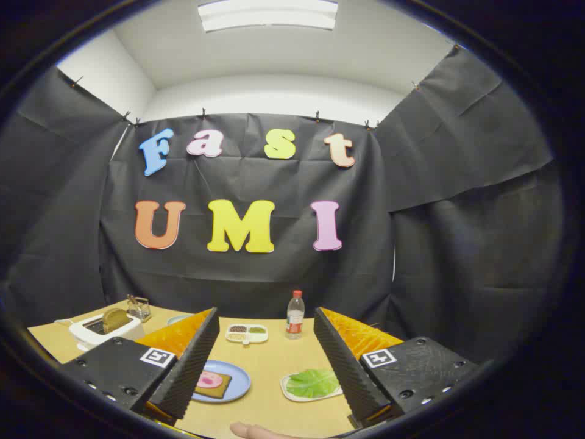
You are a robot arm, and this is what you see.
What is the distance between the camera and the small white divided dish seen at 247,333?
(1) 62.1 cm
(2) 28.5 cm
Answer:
1
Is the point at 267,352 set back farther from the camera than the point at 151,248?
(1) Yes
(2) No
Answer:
2
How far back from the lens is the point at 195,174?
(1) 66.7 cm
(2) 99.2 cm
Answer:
2
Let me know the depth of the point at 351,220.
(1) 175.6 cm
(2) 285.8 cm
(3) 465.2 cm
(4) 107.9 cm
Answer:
4
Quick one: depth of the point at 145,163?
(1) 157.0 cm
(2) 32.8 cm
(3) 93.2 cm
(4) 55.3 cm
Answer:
3
